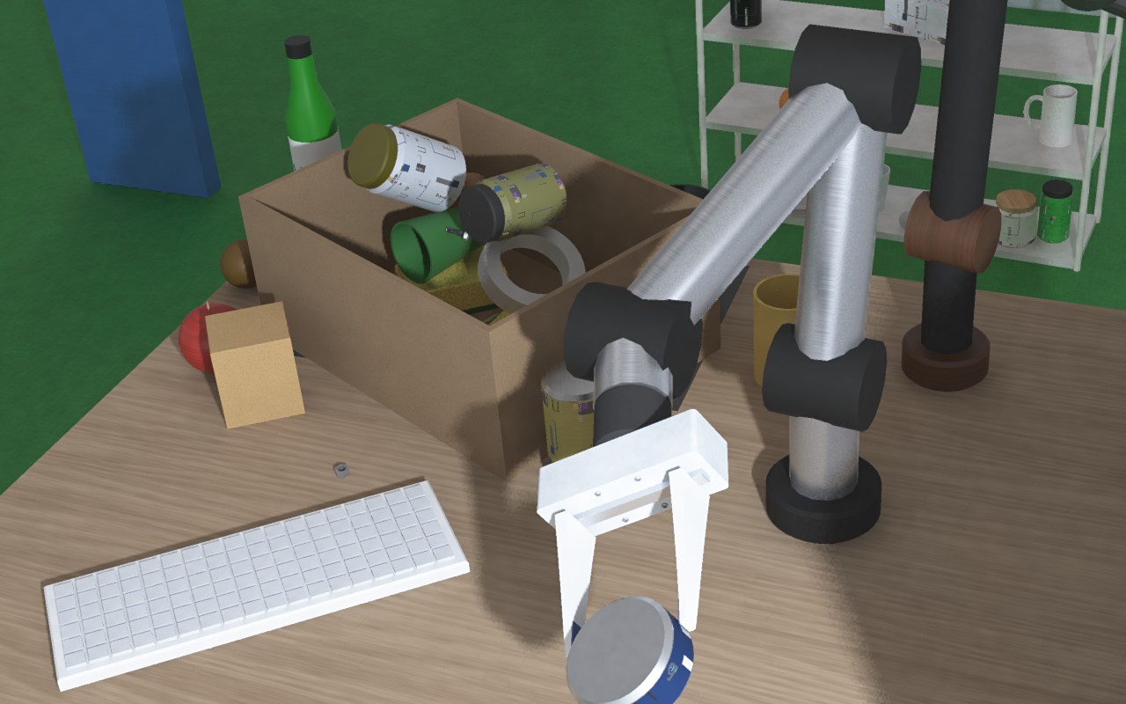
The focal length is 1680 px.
Of the ball near 237,265 and the can near 630,656, which has the smaller depth?
A. the ball
B. the can

B. the can

how far the box near 254,364 from the spot at 676,311
A. 0.96 m
B. 0.55 m

B. 0.55 m

Looking at this photo, what's the depth of the box near 254,364?
A. 1.66 m
B. 2.59 m

A. 1.66 m

Of the spot at 391,43 and the spot at 910,262, which is a longer way from the camera?
A. the spot at 391,43
B. the spot at 910,262

A. the spot at 391,43

Find the depth of the spot at 120,204.
A. 5.82 m
B. 4.01 m

B. 4.01 m

Camera-to-spot at 224,562 range?
A. 0.90 m
B. 1.49 m
C. 2.49 m

B. 1.49 m

